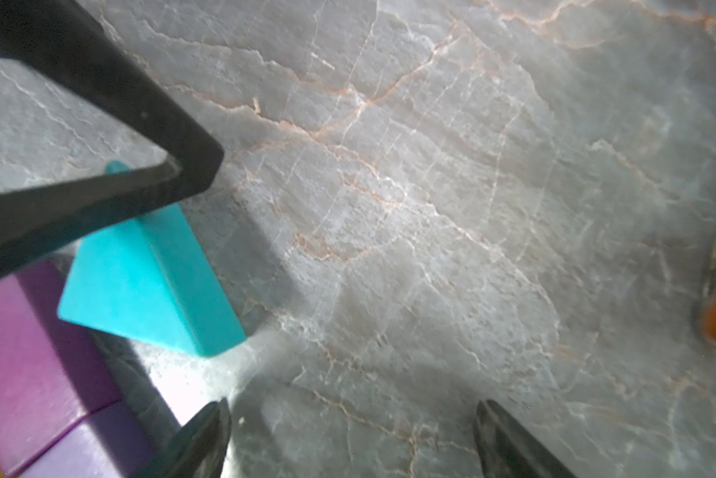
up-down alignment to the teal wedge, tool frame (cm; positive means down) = -4.2
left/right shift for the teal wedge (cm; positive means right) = -6.1
